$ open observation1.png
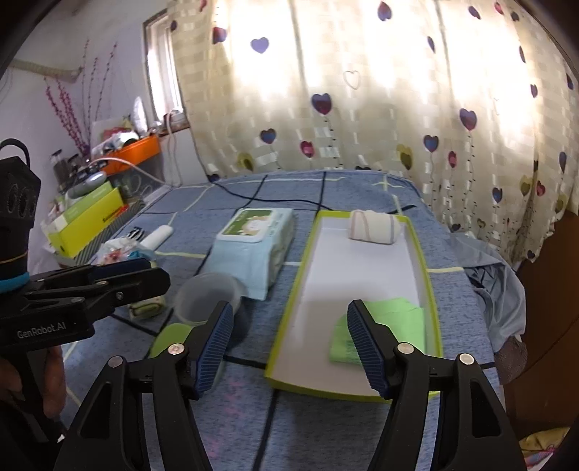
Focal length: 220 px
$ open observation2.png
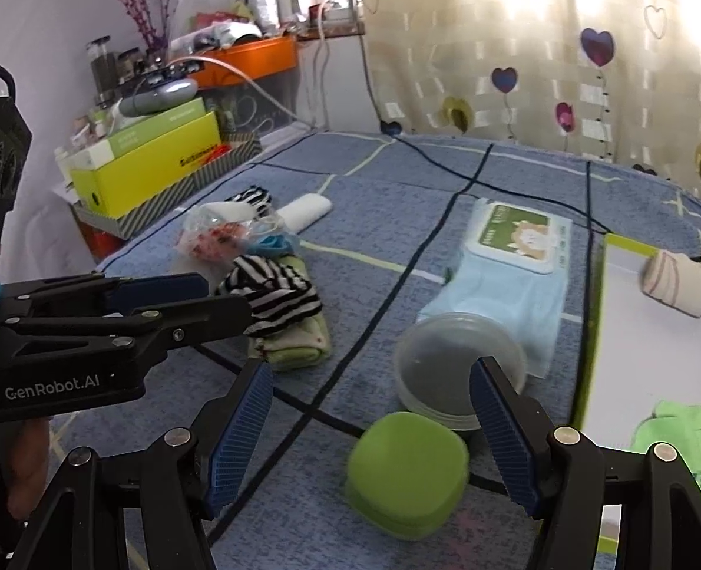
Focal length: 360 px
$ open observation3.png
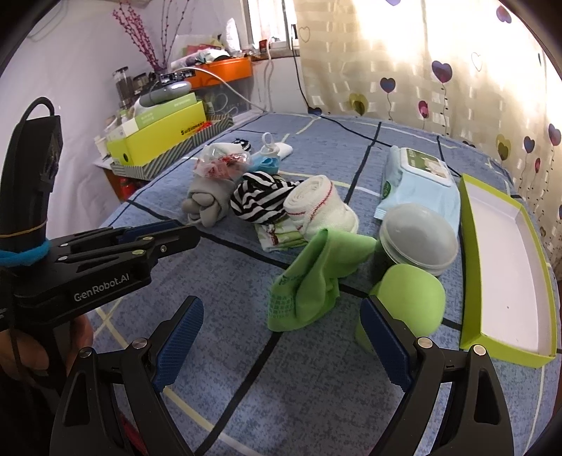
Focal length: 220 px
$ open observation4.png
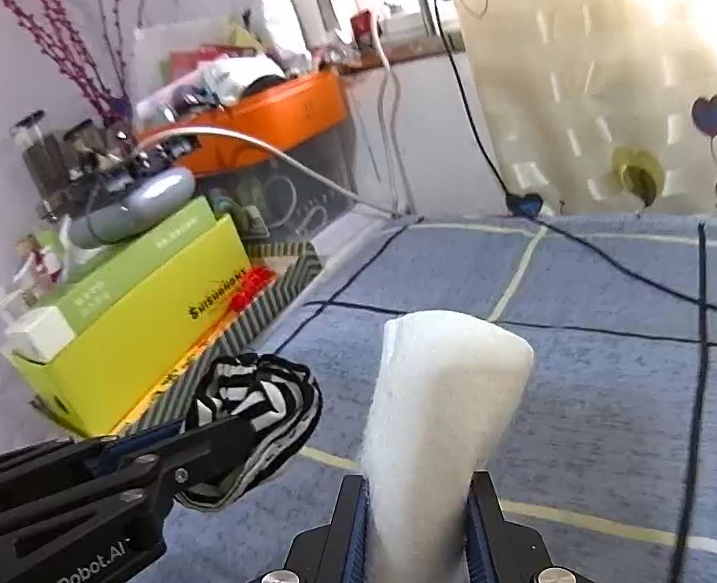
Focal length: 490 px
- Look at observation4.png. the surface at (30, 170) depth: 80.4 cm
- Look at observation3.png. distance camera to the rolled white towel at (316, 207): 15.4 cm
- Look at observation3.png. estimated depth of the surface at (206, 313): 17.8 cm
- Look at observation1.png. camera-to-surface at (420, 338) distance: 18.7 cm
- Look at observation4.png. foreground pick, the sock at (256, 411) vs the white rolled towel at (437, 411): the white rolled towel
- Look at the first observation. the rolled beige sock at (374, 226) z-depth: 30.6 cm
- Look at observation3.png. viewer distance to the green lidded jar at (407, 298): 10.9 cm
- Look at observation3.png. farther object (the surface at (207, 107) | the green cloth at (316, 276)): the surface at (207, 107)
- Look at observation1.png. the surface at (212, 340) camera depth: 8.3 cm
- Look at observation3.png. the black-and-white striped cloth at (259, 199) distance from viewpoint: 19.9 cm
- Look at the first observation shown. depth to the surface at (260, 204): 48.9 cm
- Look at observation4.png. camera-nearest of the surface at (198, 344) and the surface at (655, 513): the surface at (655, 513)
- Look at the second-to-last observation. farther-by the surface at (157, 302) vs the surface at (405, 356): 12.4 cm
